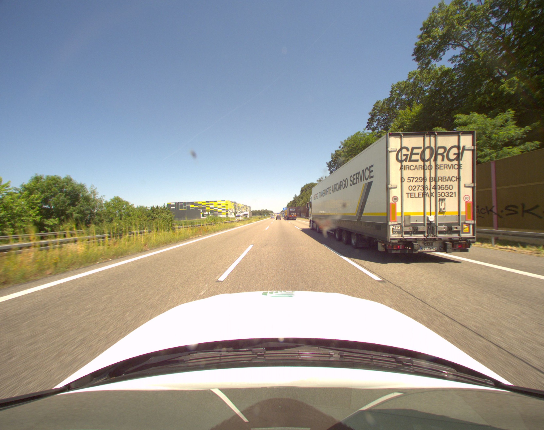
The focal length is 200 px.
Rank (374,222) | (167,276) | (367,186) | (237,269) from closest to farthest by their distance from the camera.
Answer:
(167,276) → (237,269) → (374,222) → (367,186)

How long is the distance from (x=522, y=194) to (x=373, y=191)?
409 inches

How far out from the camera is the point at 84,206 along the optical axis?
3185 centimetres

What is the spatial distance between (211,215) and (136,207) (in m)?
40.5

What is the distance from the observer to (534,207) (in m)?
10.3

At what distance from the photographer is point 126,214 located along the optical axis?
42.5m

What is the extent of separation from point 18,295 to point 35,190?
38.1 meters

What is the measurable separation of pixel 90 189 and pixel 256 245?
44.5 meters

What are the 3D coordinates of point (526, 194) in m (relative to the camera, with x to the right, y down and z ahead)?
(13.06, -1.01, 10.63)

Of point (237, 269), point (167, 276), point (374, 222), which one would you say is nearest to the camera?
point (167, 276)

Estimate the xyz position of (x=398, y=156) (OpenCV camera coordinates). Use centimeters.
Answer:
(332, -152, 552)

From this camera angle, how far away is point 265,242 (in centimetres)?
1148

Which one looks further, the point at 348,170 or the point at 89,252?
the point at 348,170

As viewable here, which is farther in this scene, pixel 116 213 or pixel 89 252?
pixel 116 213

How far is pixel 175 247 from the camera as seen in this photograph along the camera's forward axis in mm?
10155

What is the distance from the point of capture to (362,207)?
313 inches

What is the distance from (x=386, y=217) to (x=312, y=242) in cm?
519

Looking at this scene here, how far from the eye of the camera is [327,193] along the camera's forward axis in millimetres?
13614

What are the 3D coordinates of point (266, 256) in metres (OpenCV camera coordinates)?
(-0.35, 1.54, 7.54)

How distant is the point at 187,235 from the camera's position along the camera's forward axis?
14.6 meters

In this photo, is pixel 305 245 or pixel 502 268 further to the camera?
pixel 305 245

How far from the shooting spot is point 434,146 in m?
5.18

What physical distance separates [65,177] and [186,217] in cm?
2984
